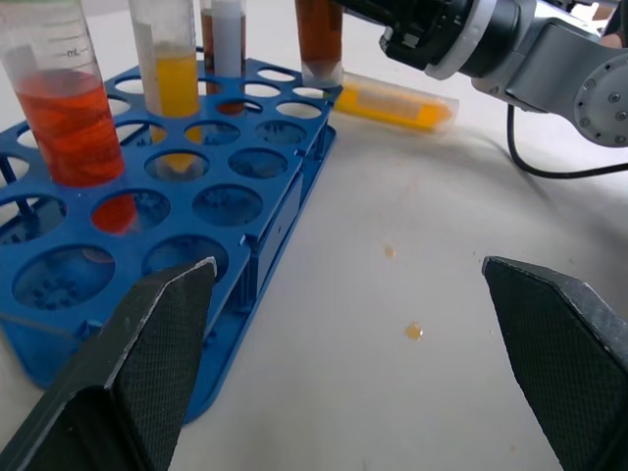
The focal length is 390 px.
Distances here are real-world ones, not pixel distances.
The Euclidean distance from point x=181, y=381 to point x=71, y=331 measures 5.1 cm.
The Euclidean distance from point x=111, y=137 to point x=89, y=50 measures 3.3 cm.
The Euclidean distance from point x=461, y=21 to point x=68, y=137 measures 21.2 cm.
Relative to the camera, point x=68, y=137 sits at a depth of 14.3 cm.
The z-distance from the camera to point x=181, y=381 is 7.7 cm.
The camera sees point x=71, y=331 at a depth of 10.7 cm.
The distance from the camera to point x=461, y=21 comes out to 22.0 cm.
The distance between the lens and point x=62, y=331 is 10.8 cm.
